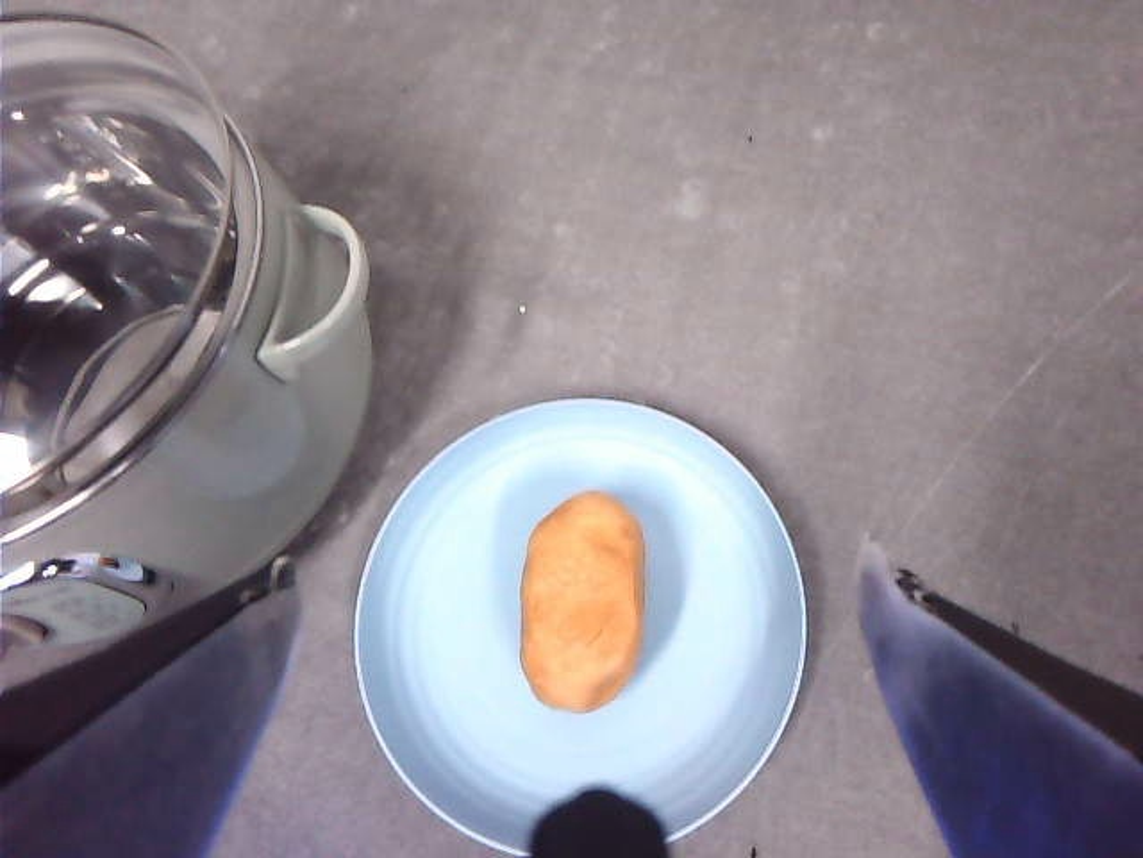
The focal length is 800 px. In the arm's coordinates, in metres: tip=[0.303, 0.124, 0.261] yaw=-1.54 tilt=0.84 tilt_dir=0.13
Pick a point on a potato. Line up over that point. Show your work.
Potato: pixel (581, 588)
Going straight down, the gripper lands at: (641, 739)
Gap right in the picture ≈ -0.020 m
Gap up in the picture ≈ 0.051 m
Picture right, in the arm's axes = (cos(yaw), sin(yaw)) = (cos(-1.54), sin(-1.54)) = (0.031, -1.000)
Picture up, in the arm's axes = (-sin(yaw), cos(yaw)) = (1.000, 0.031)
Move = gap right × picture right + gap up × picture up = -0.020 × (0.031, -1.000) + 0.051 × (1.000, 0.031) = (0.050, 0.022) m
New position = tip + move = (0.303, 0.124) + (0.050, 0.022) = (0.353, 0.146) m
Length of the move = √(0.050² + 0.022²) = 0.055 m
Already lined up (within 0.02 m)? 0.055 ≥ 0.02, so no
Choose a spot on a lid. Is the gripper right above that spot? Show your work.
Lid: pixel (116, 233)
Going straight down, the gripper lands at: (641, 739)
Gap right in the picture ≈ -0.264 m
Gap up in the picture ≈ 0.239 m
Picture right, in the arm's axes = (cos(yaw), sin(yaw)) = (cos(-1.54), sin(-1.54)) = (0.031, -1.000)
Picture up, in the arm's axes = (-sin(yaw), cos(yaw)) = (1.000, 0.031)
Move = gap right × picture right + gap up × picture up = -0.264 × (0.031, -1.000) + 0.239 × (1.000, 0.031) = (0.231, 0.271) m
New position = tip + move = (0.303, 0.124) + (0.231, 0.271) = (0.534, 0.395) m
Length of the move = √(0.231² + 0.271²) = 0.356 m
Lined up (within 0.02 m)? 0.356 ≥ 0.02, so no
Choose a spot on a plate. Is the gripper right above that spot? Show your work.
Plate: pixel (692, 728)
Going straight down, the gripper lands at: (641, 739)
Gap right in the picture ≈ 0.022 m
Gap up in the picture ≈ 0.004 m
Picture right, in the arm's axes = (cos(yaw), sin(yaw)) = (cos(-1.54), sin(-1.54)) = (0.031, -1.000)
Picture up, in the arm's axes = (-sin(yaw), cos(yaw)) = (1.000, 0.031)
Move = gap right × picture right + gap up × picture up = 0.022 × (0.031, -1.000) + 0.004 × (1.000, 0.031) = (0.005, -0.022) m
New position = tip + move = (0.303, 0.124) + (0.005, -0.022) = (0.308, 0.102) m
Length of the move = √(0.005² + (-0.022)²) = 0.023 m
Lined up (within 0.02 m)? 0.023 ≥ 0.02, so no
